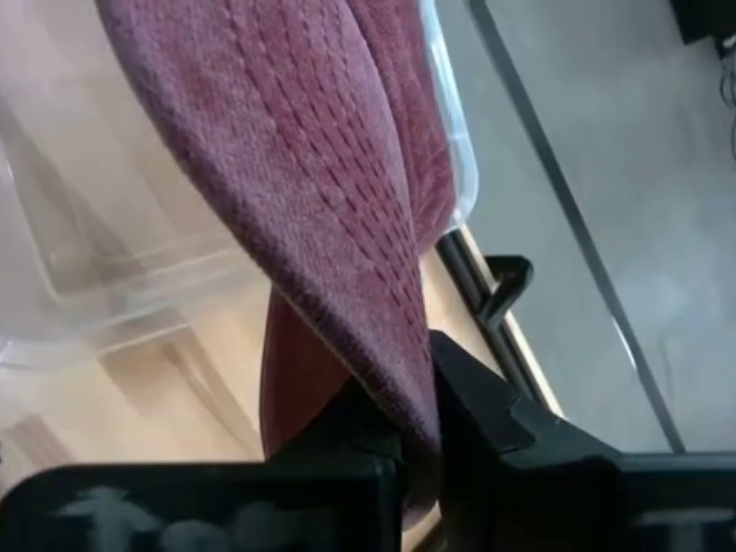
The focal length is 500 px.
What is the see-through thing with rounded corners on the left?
A clear plastic container
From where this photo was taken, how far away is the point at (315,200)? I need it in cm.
Roughly 7.2 cm
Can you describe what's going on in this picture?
A black gripper is pinching a piece of maroon fabric with rows of stitching, which hangs in folds across the view. Behind it, a clear plastic container sits on a light wooden surface. Beyond the edge of that surface is a smooth grey floor with a dark line running across it.
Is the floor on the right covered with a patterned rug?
No, the floor there is bare, smooth and grey.
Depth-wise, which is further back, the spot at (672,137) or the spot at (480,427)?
The spot at (672,137)
